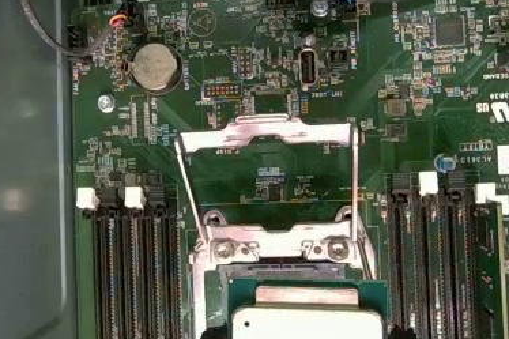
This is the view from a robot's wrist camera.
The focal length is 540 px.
Edge to edge, how wide is the coin battery at x=153, y=67 in m? Leave out the unit.
0.024
How long would a straight line from the coin battery at x=153, y=67 to the cpu cover at x=268, y=185 be in m? Leave out the unit.
0.070
What's the camera depth reading for the green circuit board at x=452, y=91 in m? Leave out the unit.
0.218
From where this photo was taken, how far away is the cpu cover at x=268, y=185 in m? Leave out the unit.
0.226
